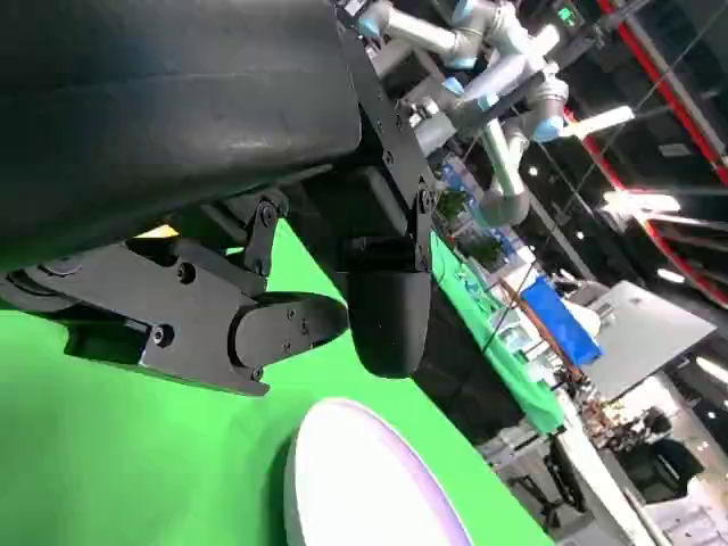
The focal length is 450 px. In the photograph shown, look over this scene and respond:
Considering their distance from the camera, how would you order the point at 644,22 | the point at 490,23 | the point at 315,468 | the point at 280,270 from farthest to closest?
the point at 644,22, the point at 490,23, the point at 280,270, the point at 315,468

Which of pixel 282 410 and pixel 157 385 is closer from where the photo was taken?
pixel 157 385

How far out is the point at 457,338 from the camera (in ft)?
3.33

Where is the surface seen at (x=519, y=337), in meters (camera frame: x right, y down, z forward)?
(0.355, 0.150, 1.067)

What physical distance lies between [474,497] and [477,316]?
0.55 m

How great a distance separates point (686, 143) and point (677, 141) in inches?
3.74

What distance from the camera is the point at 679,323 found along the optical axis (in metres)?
1.33

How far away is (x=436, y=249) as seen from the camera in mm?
1066

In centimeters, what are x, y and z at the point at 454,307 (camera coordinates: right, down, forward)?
(18.7, 7.4, 99.9)

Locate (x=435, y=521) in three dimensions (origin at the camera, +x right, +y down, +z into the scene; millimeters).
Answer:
(51, 194, 347)

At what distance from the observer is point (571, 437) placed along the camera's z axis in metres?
1.30

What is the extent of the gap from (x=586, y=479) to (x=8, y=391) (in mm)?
1274

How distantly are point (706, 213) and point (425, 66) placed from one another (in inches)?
136.73

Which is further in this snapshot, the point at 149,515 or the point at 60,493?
the point at 149,515

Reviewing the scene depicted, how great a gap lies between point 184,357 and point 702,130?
4793 millimetres

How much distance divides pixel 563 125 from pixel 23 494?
6.418ft

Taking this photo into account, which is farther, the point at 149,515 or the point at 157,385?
the point at 157,385

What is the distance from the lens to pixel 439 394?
1.05 metres

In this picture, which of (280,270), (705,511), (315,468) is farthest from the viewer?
(705,511)

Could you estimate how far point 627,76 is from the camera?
159.56 inches

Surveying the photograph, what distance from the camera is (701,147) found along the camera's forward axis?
389.5 cm

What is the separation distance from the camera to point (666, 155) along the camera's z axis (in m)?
4.54

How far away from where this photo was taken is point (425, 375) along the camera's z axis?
1.04 metres
